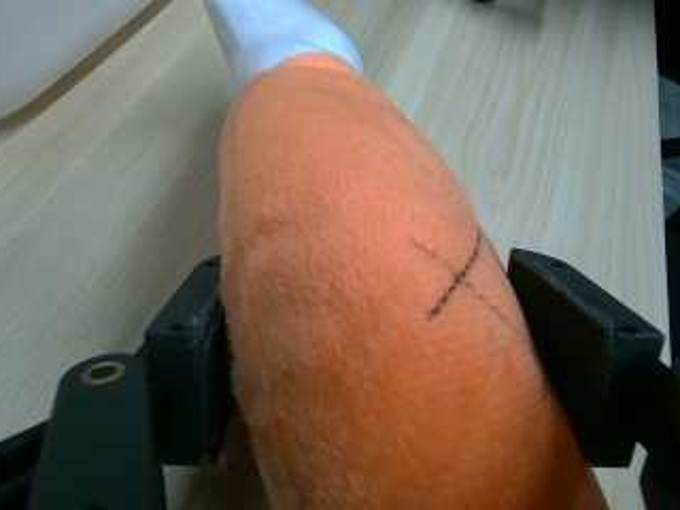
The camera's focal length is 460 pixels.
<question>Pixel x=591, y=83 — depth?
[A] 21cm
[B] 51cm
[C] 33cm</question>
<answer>A</answer>
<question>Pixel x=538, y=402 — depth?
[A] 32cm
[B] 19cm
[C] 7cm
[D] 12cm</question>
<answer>C</answer>
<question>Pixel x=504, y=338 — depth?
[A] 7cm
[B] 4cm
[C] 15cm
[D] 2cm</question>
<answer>A</answer>
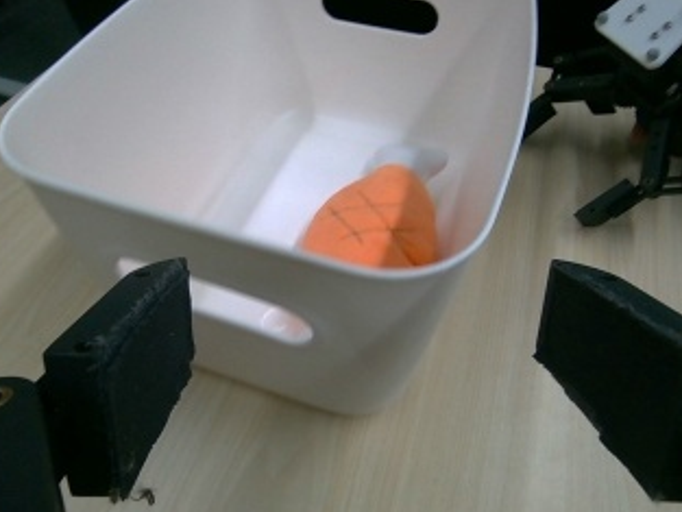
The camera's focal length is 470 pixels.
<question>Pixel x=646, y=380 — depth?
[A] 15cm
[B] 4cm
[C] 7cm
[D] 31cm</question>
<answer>C</answer>
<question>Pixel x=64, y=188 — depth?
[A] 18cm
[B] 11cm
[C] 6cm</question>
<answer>A</answer>
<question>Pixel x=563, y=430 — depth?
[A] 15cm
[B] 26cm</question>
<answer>B</answer>
